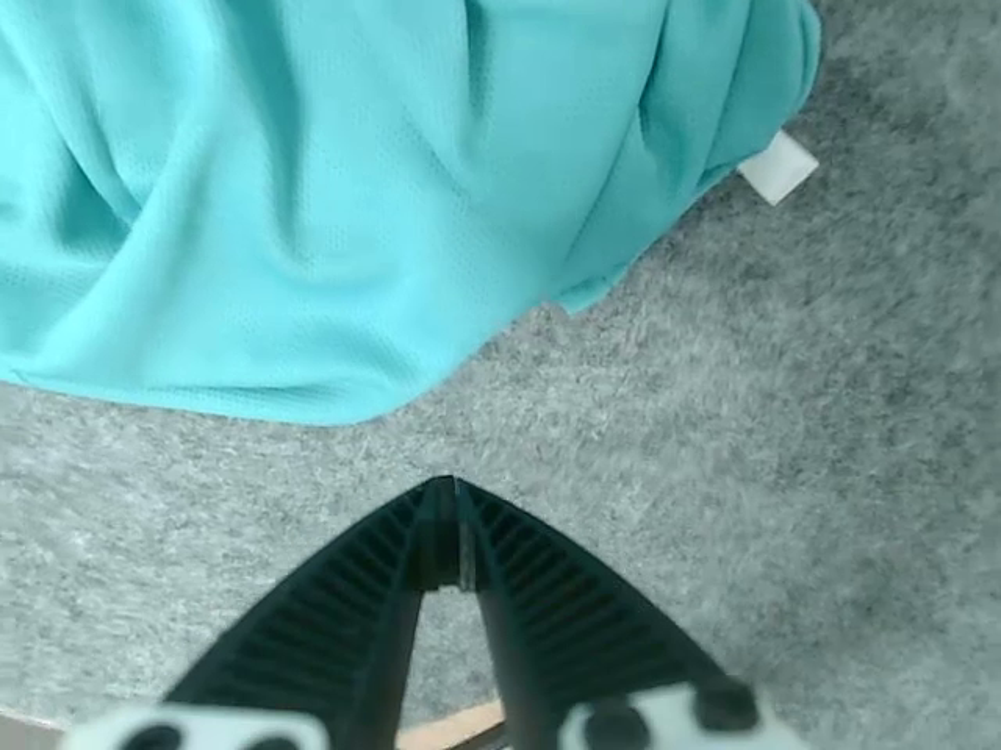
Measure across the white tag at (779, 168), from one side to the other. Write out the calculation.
Physical size ≈ 1.1 cm
Edge pixels: (762, 151), (796, 185)
Apparent size = √((796 − 762)² + (185 − 151)²) = 48 px
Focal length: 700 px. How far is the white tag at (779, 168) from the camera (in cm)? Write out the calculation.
Depth = focal length × physical size ÷ apparent size = 700 × 1.1 ÷ 48 = 16.0 cm
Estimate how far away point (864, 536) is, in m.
0.222
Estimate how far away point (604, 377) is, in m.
0.194
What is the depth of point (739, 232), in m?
0.177
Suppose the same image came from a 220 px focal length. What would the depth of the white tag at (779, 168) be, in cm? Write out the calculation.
Depth = focal length × physical size ÷ apparent size = 220 × 1.1 ÷ 48 = 5.0 cm
